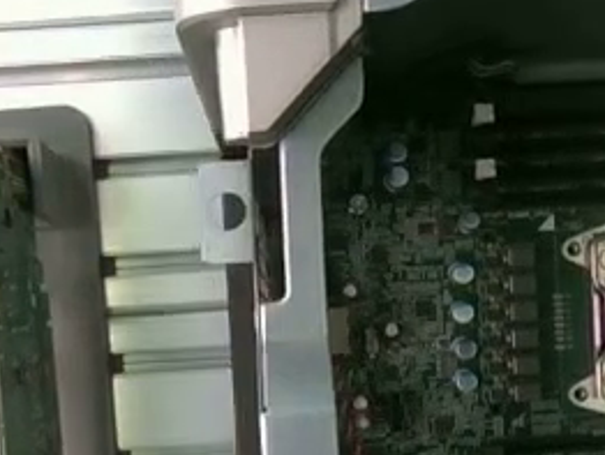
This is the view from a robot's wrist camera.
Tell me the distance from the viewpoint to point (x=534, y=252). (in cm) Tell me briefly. That's 35.1 centimeters.
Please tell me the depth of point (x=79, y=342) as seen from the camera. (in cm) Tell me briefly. Roughly 36.2 centimeters from the viewpoint.
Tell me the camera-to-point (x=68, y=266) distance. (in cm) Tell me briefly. 36.5 centimeters from the camera.
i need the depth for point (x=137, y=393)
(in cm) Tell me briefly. 36.4 centimeters from the camera.
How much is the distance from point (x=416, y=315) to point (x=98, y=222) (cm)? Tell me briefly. Best guess: 13.4 centimeters.
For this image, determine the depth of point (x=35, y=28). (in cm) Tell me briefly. The depth is 38.3 centimeters.
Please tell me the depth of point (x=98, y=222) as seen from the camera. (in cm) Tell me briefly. About 37.3 centimeters.
